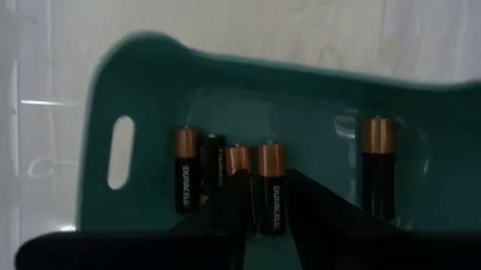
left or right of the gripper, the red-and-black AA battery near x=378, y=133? Right
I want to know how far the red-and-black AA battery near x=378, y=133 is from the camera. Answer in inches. 4.6 inches
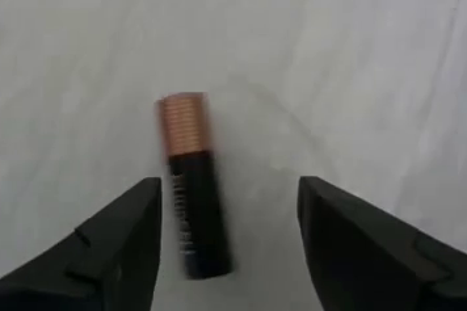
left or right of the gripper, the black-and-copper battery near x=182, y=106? Left
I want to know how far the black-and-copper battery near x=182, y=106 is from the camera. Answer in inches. 4.3 inches
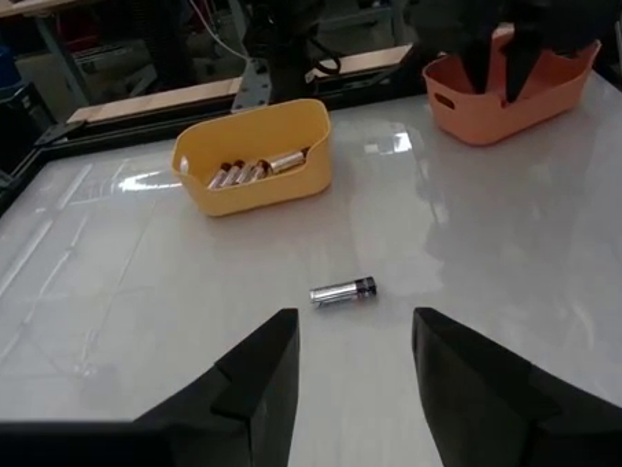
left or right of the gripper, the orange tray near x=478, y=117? Right
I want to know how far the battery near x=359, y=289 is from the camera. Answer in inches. 12.7 inches
